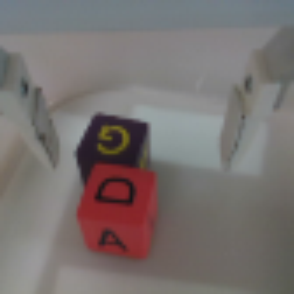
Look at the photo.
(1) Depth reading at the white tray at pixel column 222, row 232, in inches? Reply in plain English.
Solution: The distance from the camera to the white tray at pixel column 222, row 232 is 9 inches.
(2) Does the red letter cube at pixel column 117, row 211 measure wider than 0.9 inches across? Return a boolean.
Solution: True
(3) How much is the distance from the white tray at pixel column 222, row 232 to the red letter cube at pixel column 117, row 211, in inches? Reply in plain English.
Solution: The actual distance between the white tray at pixel column 222, row 232 and the red letter cube at pixel column 117, row 211 is close to 3 inches.
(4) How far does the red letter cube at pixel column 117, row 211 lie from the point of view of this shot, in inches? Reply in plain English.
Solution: The red letter cube at pixel column 117, row 211 has a depth from the camera of 7 inches.
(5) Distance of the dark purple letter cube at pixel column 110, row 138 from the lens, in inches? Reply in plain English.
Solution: Measured from the camera, the dark purple letter cube at pixel column 110, row 138 is 8 inches away.
